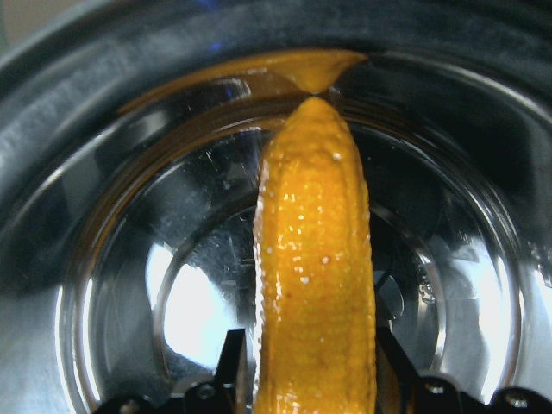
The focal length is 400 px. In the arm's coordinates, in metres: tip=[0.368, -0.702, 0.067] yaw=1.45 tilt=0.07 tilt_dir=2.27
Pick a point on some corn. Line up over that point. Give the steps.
Corn: pixel (315, 288)
Spot straight below the gripper: (308, 354)
Offset right in the picture ≈ 0.000 m
Offset up in the picture ≈ 0.032 m
Picture right, in the arm's axes = (cos(yaw), sin(yaw)) = (cos(1.45), sin(1.45)) = (0.121, 0.993)
Picture up, in the arm's axes = (-sin(yaw), cos(yaw)) = (-0.993, 0.121)
Move = offset right × picture right + offset up × picture up = 0.000 × (0.121, 0.993) + 0.032 × (-0.993, 0.121) = (-0.032, 0.004) m
New position = tip + move = (0.368, -0.702) + (-0.032, 0.004) = (0.336, -0.698) m
Length of the move = √((-0.032)² + 0.004²) = 0.032 m
Lined up before moving (within 0.02 m)? 0.032 ≥ 0.02, so no
